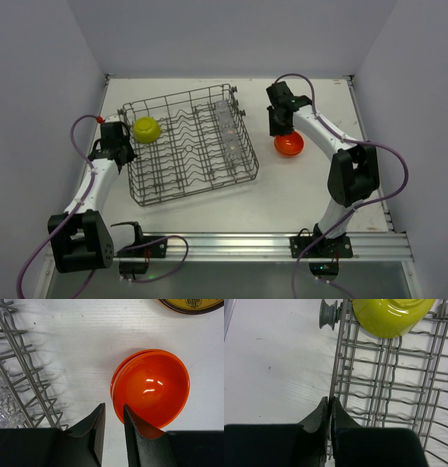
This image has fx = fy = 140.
- side shift to align with the cups seen at (7, 404): Left by 14.3 cm
- the cups seen at (7, 404) along-axis offset from the fingertips: 1.5 cm
